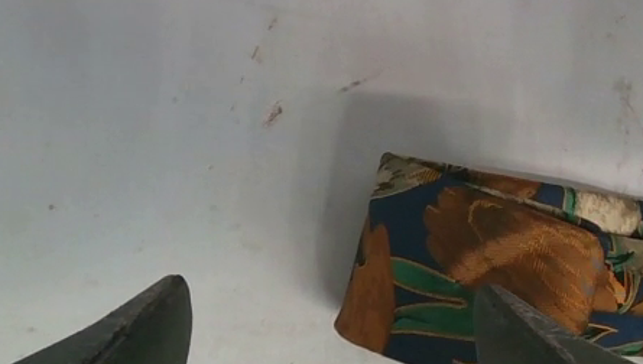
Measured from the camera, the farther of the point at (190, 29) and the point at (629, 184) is the point at (629, 184).
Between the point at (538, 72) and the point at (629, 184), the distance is 2.6 inches.
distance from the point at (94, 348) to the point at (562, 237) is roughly 5.2 inches
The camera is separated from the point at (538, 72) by 9.7 inches.
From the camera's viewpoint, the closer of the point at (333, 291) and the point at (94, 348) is the point at (94, 348).
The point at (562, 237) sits 6.9 inches from the camera.
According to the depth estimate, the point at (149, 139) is 7.8 inches from the camera.
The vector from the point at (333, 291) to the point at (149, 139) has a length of 3.2 inches.
